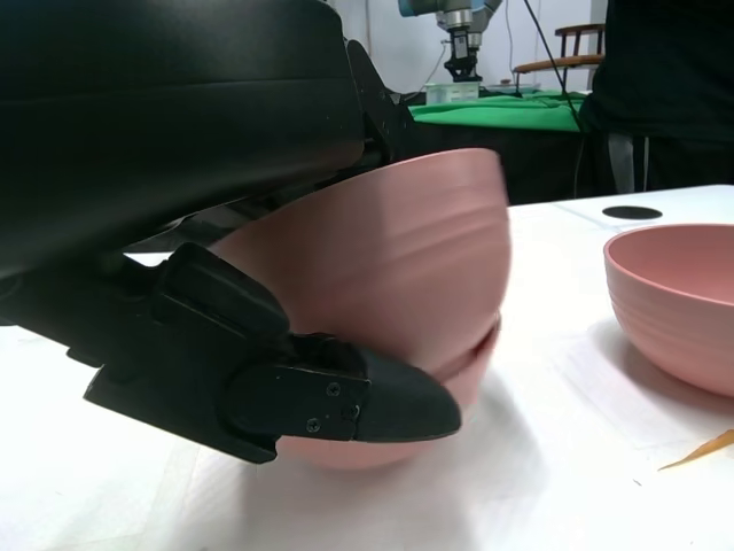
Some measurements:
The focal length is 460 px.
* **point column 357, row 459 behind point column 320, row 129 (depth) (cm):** 8
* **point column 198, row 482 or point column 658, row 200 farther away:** point column 658, row 200
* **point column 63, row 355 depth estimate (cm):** 30
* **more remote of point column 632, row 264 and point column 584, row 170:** point column 584, row 170
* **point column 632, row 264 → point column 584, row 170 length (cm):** 71
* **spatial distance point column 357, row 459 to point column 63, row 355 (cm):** 24
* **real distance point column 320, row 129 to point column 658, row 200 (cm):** 60
